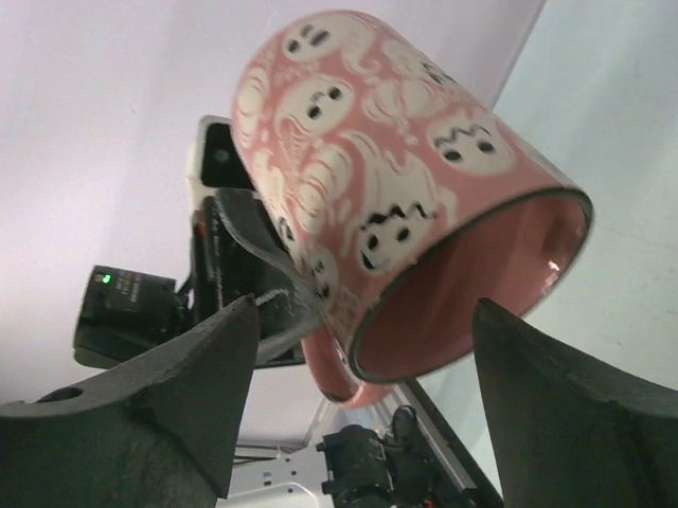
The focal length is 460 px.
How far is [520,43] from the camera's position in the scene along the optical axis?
0.662 metres

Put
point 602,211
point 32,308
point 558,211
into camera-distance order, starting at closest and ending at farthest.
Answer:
point 558,211 < point 602,211 < point 32,308

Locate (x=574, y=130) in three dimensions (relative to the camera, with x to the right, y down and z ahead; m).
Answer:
(0.279, -0.146, 0.519)

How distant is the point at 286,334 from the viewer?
0.203m

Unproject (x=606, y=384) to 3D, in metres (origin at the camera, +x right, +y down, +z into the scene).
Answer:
(0.047, 0.023, 0.076)

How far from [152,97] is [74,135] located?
107 millimetres

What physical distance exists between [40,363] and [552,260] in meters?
0.774

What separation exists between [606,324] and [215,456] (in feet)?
1.402

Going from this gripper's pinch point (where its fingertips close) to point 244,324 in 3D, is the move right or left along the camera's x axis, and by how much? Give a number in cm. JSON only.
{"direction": "left", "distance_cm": 3.6}

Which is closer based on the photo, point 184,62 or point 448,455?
point 448,455

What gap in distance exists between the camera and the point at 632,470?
5.7 centimetres

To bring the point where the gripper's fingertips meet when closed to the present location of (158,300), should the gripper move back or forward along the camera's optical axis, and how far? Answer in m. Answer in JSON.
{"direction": "forward", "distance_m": 0.154}

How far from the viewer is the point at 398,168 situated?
0.114 meters

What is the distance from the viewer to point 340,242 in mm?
120

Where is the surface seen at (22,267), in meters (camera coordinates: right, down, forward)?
(-0.427, 0.018, 0.643)

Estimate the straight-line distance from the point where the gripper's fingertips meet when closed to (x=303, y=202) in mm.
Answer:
40

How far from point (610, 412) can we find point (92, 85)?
0.659 meters

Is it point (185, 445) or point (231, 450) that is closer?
point (185, 445)

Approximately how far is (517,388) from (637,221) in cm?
40.9

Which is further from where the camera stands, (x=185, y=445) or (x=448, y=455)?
(x=448, y=455)

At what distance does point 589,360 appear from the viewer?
0.297 feet

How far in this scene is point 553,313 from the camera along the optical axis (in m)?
0.480

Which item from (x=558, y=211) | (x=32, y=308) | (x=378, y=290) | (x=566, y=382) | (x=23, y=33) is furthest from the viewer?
(x=32, y=308)

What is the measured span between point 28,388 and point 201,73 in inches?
21.07

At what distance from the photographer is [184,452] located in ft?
0.301

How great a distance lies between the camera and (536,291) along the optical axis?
0.151 m

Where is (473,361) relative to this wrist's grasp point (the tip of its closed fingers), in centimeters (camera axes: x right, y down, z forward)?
(16.2, 11.9, 41.8)
